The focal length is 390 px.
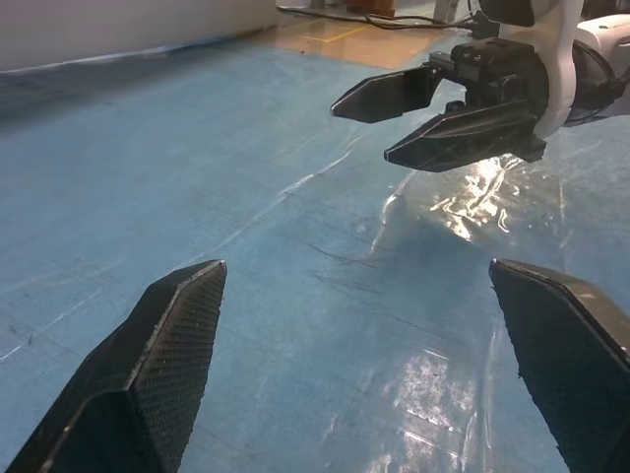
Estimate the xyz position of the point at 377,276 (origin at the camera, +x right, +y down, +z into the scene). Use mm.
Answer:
(31, 19, 200)

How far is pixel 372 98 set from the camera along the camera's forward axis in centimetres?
24.1

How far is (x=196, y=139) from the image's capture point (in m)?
0.328

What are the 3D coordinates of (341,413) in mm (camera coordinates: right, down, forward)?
(8, 63, 141)

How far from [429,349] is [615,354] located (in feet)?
0.345

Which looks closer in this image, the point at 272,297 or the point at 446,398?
the point at 446,398

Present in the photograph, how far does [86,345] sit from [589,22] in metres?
0.298

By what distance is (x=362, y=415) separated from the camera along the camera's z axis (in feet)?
0.460

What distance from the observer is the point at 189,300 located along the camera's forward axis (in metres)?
0.080

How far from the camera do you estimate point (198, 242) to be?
0.709 ft

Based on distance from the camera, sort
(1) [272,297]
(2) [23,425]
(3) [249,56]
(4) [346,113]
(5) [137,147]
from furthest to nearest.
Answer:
(3) [249,56] → (5) [137,147] → (4) [346,113] → (1) [272,297] → (2) [23,425]

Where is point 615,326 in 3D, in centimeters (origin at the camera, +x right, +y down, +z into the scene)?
(5.1, 1.5, 6.6)

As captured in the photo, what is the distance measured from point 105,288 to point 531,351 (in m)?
0.179

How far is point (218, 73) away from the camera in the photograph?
0.499m

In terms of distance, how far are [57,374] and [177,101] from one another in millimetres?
327

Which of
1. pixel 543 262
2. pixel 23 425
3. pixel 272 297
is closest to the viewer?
pixel 23 425

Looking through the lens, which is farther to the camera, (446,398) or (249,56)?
(249,56)

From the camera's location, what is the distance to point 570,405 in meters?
0.071

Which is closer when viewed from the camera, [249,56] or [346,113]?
[346,113]

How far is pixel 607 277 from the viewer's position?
0.212 m

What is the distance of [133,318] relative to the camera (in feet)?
0.228

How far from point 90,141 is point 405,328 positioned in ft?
0.960

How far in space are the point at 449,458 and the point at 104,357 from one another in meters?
0.117
